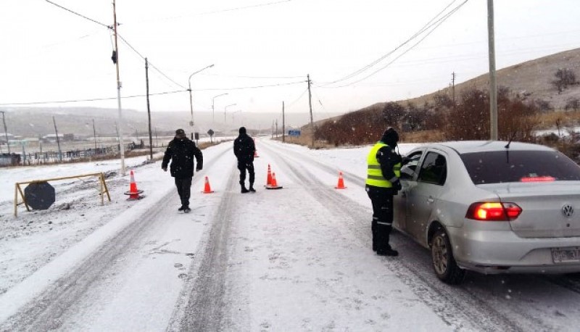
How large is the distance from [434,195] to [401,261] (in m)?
1.17

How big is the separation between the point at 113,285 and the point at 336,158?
73.3 ft

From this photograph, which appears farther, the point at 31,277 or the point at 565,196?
the point at 31,277

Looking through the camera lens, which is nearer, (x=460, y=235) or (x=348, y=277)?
(x=460, y=235)

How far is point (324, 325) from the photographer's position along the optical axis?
3516 millimetres

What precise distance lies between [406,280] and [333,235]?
2238 millimetres

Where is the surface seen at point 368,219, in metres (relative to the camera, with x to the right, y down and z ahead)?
(1.58, 1.07, 7.79)

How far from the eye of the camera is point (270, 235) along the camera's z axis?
6.73m

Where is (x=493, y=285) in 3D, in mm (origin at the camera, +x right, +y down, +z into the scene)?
(2268, 1330, 4320)

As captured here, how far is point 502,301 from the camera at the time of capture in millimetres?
3879

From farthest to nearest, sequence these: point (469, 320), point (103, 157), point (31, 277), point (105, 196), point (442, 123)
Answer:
1. point (103, 157)
2. point (442, 123)
3. point (105, 196)
4. point (31, 277)
5. point (469, 320)

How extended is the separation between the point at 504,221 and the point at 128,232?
20.9 feet

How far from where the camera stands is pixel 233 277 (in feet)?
15.8

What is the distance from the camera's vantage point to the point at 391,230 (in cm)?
680

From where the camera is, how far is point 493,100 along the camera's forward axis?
12266mm

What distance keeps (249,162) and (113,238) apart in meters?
5.12

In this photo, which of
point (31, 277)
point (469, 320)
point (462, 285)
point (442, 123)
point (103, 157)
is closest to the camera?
point (469, 320)

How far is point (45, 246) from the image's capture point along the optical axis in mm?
6793

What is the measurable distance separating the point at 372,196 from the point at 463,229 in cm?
168

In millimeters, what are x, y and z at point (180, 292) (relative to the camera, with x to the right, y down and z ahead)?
(-1234, 1431, 4383)

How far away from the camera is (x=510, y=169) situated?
4176mm

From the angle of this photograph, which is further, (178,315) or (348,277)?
(348,277)

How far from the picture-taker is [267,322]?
3.62 m
